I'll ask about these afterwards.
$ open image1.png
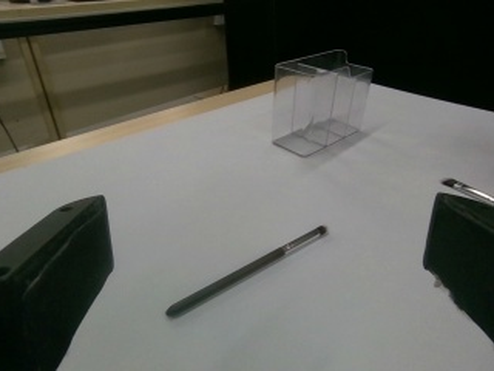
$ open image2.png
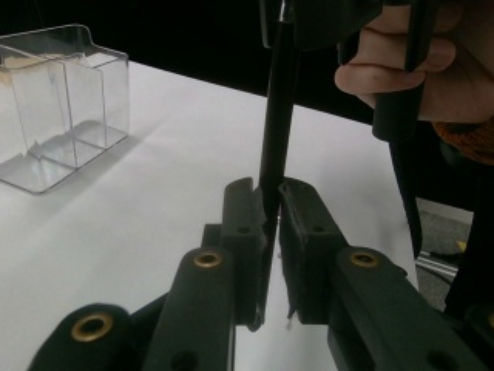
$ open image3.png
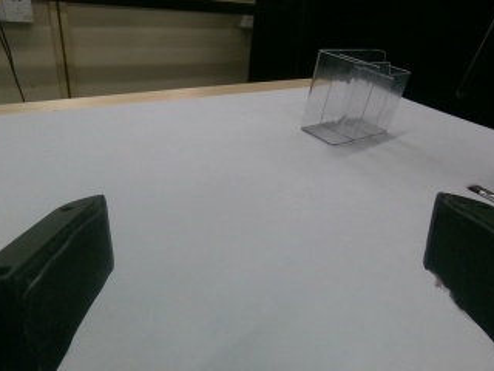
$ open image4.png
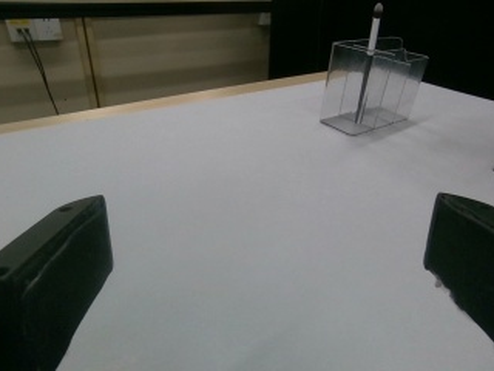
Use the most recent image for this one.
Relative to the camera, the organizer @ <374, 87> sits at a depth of 39.8 centimetres.
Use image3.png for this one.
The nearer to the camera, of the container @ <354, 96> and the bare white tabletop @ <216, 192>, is the bare white tabletop.
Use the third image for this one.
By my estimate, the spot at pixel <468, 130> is 54.7 centimetres from the camera.
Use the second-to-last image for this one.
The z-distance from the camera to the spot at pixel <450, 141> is 49.3 centimetres.
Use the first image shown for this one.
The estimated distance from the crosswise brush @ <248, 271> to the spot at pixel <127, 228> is 12.0 centimetres.
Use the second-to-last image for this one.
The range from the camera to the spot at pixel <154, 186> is 28.7 centimetres.
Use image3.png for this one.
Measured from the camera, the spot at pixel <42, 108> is 43.8 centimetres away.
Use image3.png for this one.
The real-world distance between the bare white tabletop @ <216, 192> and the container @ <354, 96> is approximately 20.6 centimetres.
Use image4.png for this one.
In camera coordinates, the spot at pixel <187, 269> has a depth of 22.3 centimetres.
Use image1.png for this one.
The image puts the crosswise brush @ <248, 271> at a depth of 25.7 centimetres.
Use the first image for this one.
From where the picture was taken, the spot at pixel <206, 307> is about 23.2 centimetres away.
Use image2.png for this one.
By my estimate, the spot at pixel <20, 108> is 21.9 centimetres from the camera.
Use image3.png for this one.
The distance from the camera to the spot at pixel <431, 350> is 19.2 centimetres.
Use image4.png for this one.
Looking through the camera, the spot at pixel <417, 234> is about 27.0 centimetres away.
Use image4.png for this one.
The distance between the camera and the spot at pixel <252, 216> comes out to 27.4 centimetres.
